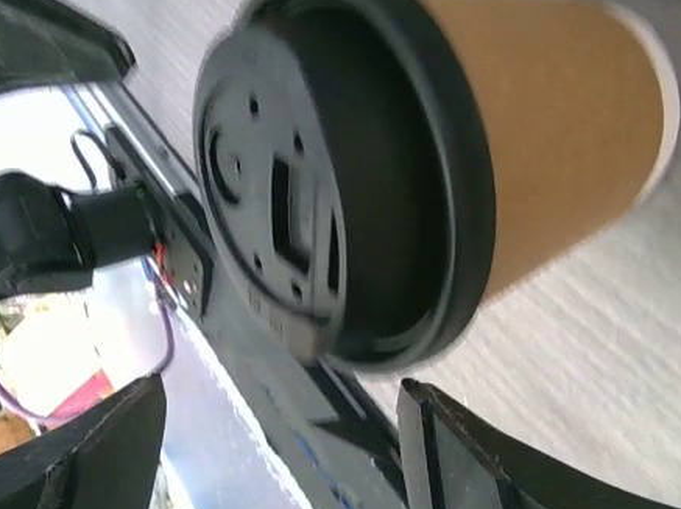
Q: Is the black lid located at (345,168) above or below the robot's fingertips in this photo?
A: above
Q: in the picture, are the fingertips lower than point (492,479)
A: no
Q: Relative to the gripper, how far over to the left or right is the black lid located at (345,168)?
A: right: 1.2 cm
